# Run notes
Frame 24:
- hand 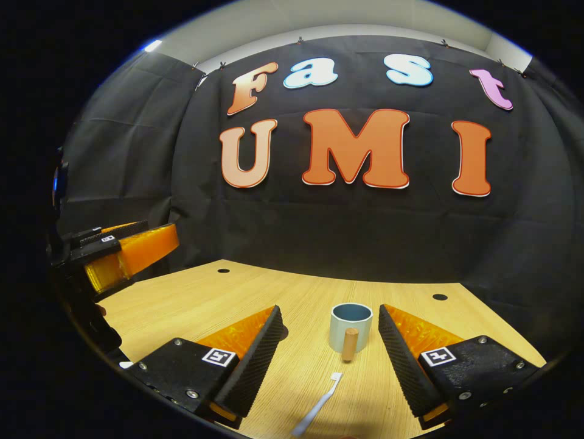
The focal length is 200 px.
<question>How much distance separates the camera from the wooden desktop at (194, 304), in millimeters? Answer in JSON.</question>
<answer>{"answer_mm": 449}</answer>
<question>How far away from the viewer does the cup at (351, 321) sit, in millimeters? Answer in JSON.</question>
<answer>{"answer_mm": 257}</answer>
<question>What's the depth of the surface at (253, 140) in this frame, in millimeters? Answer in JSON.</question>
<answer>{"answer_mm": 705}</answer>
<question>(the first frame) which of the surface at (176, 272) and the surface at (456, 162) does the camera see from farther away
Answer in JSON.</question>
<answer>{"answer": "surface at (176, 272)"}</answer>
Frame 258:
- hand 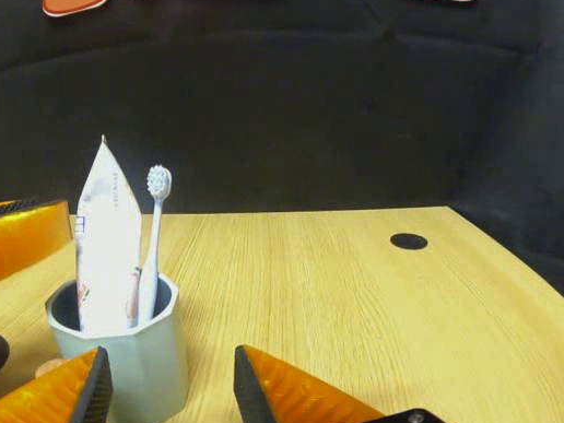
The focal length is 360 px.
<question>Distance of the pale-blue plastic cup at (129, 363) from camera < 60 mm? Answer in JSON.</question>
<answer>{"answer": false}</answer>
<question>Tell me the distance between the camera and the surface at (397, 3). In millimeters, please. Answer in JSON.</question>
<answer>{"answer_mm": 384}</answer>
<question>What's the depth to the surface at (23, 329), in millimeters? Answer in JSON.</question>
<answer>{"answer_mm": 246}</answer>
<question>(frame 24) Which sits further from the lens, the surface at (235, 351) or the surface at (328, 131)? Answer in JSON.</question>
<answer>{"answer": "surface at (328, 131)"}</answer>
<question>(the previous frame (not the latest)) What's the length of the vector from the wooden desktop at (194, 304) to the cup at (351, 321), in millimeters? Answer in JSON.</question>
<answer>{"answer_mm": 426}</answer>
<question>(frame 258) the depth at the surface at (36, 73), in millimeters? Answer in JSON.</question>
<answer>{"answer_mm": 403}</answer>
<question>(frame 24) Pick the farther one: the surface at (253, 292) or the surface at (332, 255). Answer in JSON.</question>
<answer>{"answer": "surface at (332, 255)"}</answer>
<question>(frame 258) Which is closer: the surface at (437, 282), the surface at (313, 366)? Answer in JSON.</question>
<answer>{"answer": "surface at (313, 366)"}</answer>
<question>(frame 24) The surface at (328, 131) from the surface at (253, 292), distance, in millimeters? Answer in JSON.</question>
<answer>{"answer_mm": 624}</answer>
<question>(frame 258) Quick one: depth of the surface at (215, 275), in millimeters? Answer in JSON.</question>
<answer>{"answer_mm": 372}</answer>
